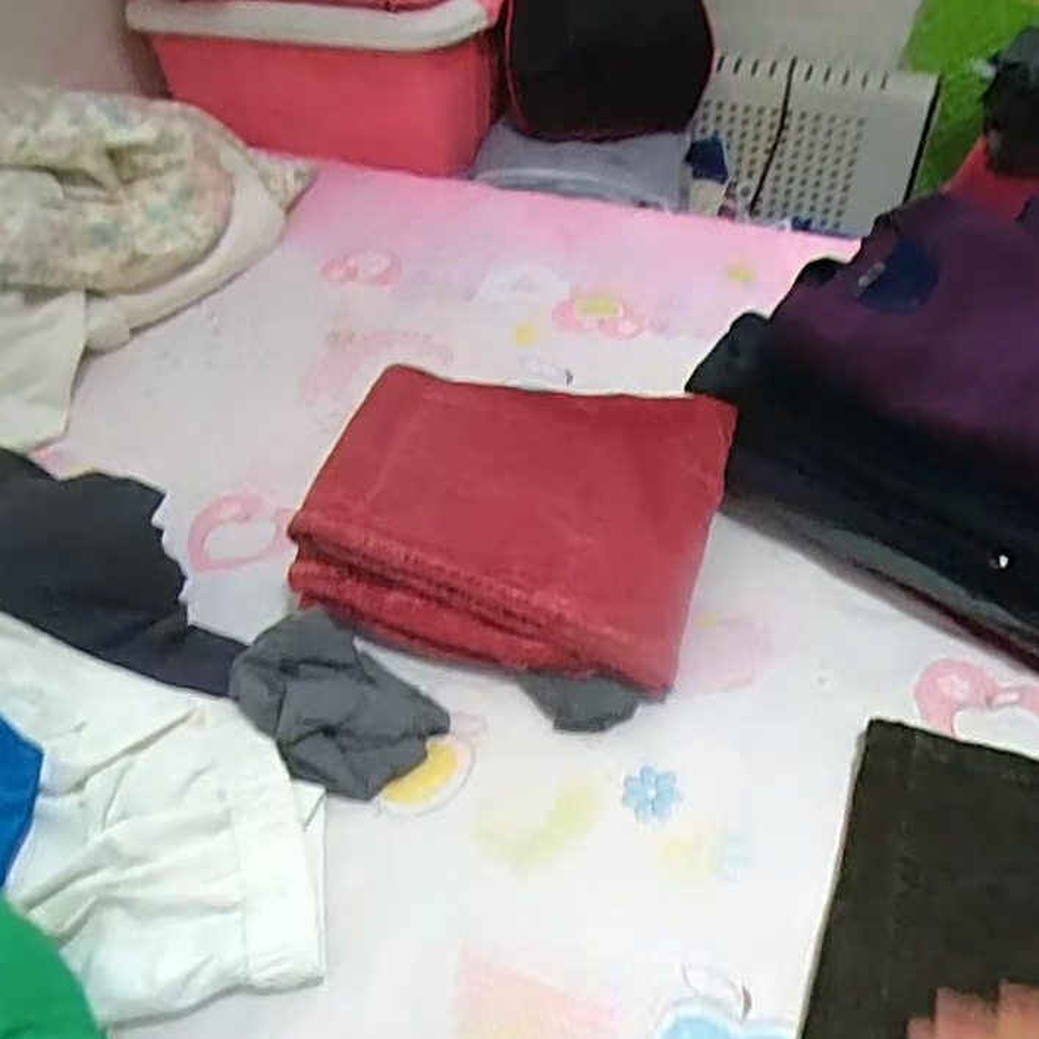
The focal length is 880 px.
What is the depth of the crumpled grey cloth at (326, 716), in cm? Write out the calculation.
Edges: (252, 642), (405, 774)
Actual span ≈ 14.4 cm
Span in pixels = sqrt((405 - 252)^2 + (774 - 642)^2) = 202 px
Depth = focal length * actual span / span in pixels = 880 * 14.4 / 202 = 62.7 cm
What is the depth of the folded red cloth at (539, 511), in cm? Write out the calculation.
Edges: (309, 487), (704, 549)
Actual span ≈ 31.4 cm
Span in pixels = sqrt((704 - 309)^2 + (549 - 487)^2) = 400 px
Depth = focal length * actual span / span in pixels = 880 * 31.4 / 400 = 69.1 cm
